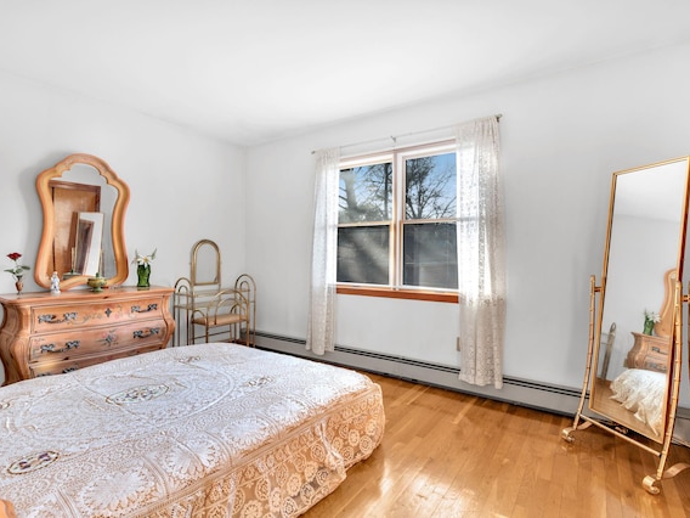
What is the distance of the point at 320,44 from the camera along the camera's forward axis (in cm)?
236

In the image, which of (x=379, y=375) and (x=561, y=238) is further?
(x=379, y=375)

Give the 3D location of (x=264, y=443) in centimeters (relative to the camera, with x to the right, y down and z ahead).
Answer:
(-32, 74, 144)

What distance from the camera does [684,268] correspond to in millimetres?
2219

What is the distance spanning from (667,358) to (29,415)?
10.1ft

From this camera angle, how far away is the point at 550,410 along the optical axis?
265 centimetres

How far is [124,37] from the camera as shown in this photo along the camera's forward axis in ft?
7.63

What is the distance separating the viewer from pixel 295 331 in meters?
4.15

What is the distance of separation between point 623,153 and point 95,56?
3.74 m

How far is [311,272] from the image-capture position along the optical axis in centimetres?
386

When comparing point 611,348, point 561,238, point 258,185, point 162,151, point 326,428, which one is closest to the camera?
point 326,428

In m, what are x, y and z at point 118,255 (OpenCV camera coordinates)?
(-2.11, -0.03, 3.40)

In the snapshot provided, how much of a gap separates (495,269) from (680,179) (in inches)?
48.4

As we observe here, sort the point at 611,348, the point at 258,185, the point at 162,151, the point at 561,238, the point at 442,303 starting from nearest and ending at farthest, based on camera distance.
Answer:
the point at 611,348 < the point at 561,238 < the point at 442,303 < the point at 162,151 < the point at 258,185

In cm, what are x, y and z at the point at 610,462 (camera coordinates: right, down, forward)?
(152, 116, 200)

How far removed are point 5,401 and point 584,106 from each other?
12.5 feet

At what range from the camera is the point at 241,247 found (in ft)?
15.1

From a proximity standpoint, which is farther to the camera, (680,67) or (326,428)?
(680,67)

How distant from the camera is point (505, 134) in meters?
2.84

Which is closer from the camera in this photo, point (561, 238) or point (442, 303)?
point (561, 238)

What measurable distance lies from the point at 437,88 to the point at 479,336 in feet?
6.74

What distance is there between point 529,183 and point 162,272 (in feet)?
11.7

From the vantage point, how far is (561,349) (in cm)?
262
